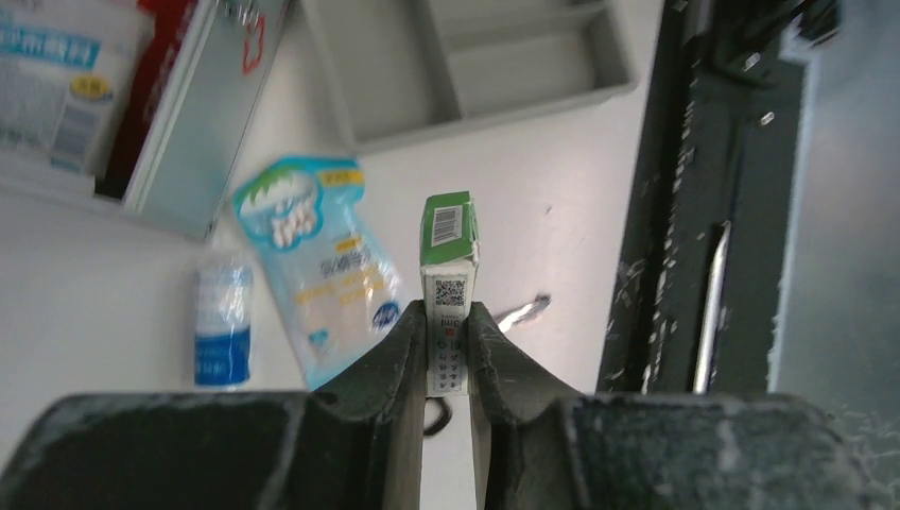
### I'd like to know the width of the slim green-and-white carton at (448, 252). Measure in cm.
1.3

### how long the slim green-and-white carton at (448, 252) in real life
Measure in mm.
64

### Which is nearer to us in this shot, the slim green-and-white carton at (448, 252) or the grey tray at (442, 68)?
slim green-and-white carton

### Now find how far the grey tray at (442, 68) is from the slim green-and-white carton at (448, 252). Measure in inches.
10.2

